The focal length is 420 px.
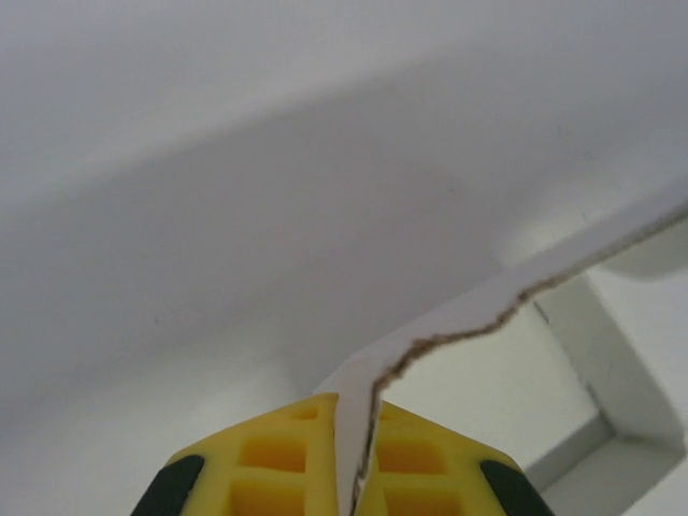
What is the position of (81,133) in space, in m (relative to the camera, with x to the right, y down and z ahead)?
(-0.156, -0.075, 0.251)

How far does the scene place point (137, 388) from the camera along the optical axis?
0.20m

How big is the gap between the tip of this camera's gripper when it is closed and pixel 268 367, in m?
0.13

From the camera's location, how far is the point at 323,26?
31.4cm

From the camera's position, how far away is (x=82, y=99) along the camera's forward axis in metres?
0.26

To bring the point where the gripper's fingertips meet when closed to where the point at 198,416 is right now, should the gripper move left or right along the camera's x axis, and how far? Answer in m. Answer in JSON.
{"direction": "left", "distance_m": 0.071}

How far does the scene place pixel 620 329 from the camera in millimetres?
248

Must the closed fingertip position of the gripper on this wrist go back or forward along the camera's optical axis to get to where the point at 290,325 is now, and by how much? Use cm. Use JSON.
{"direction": "forward", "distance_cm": 13.6}

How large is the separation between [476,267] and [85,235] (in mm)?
226

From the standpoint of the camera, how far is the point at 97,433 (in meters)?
0.20

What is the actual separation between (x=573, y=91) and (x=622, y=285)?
161 millimetres

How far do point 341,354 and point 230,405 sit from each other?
6.2 cm

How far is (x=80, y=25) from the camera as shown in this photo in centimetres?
27.9

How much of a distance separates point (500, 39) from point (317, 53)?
6.06 inches

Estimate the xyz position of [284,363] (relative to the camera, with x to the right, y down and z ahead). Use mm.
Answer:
(-29, 55, 221)

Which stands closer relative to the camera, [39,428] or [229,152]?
[39,428]

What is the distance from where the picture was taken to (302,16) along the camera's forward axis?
314mm

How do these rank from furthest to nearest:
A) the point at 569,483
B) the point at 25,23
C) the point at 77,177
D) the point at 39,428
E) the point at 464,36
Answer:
the point at 464,36 > the point at 25,23 > the point at 77,177 > the point at 569,483 > the point at 39,428

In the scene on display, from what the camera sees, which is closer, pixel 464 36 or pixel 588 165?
pixel 588 165

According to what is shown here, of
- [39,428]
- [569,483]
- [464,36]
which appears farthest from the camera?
[464,36]

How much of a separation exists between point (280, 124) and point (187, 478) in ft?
0.81

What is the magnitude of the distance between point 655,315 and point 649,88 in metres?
0.20

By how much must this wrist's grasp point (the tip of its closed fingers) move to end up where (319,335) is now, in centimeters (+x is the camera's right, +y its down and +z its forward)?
(-1.3, 0.8, 13.6)

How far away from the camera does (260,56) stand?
0.964 feet

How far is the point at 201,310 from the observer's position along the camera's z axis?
224 millimetres

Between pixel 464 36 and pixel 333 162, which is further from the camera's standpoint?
pixel 464 36

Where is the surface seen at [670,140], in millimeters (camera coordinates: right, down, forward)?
(259, -92, 327)
